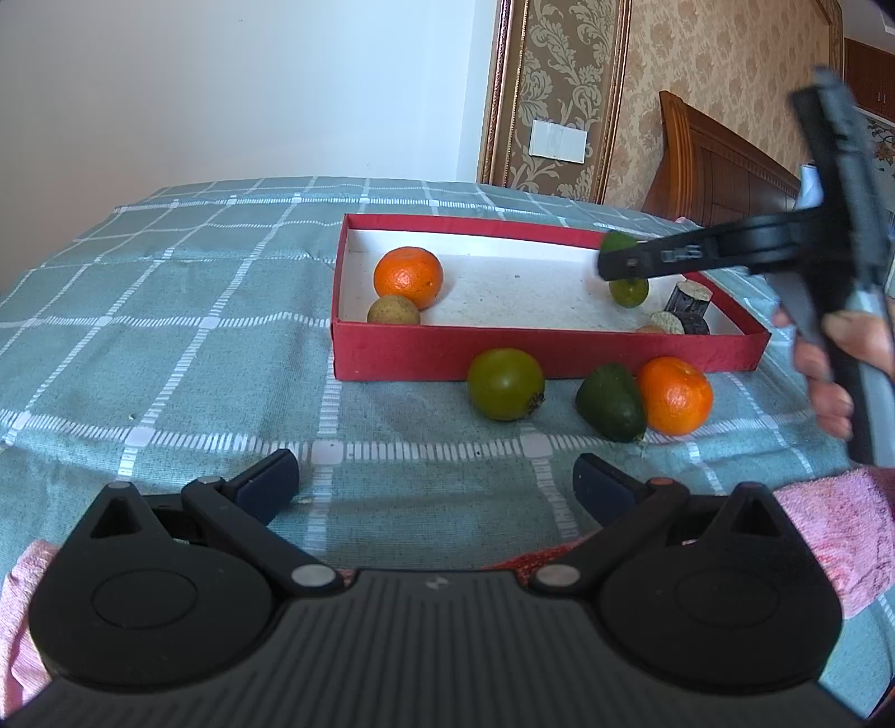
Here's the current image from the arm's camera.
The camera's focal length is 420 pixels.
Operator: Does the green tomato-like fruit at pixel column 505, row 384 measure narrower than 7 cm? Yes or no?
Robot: yes
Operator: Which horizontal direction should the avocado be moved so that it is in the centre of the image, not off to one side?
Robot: left
